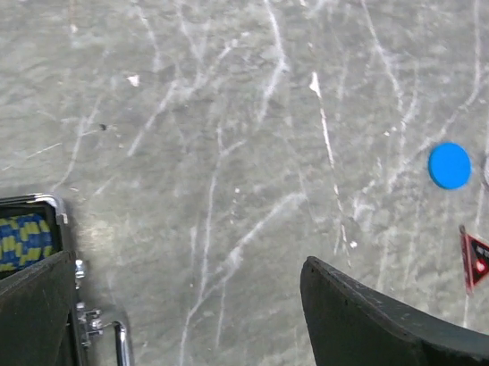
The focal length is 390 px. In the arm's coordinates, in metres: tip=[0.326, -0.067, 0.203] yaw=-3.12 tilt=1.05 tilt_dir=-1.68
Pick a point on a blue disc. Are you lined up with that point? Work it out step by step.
Blue disc: at (450, 167)
Where the gripper would land if it went straight down: (147, 269)
Offset right in the image ~ 0.311 m
Offset up in the image ~ 0.109 m
Image right, in the arm's axes = (cos(yaw), sin(yaw)) = (cos(-3.12), sin(-3.12)) = (-1.000, -0.022)
Image up, in the arm's axes = (-sin(yaw), cos(yaw)) = (0.022, -1.000)
Move = offset right * image right + offset up * image up = 0.311 * (-1.000, -0.022) + 0.109 * (0.022, -1.000) = (-0.309, -0.116) m
New position = tip + move = (0.326, -0.067) + (-0.309, -0.116) = (0.017, -0.183) m
Length of the move = sqrt((-0.309)**2 + (-0.116)**2) = 0.330 m
Lined up (within 0.02 m)? 0.330 >= 0.02, so no
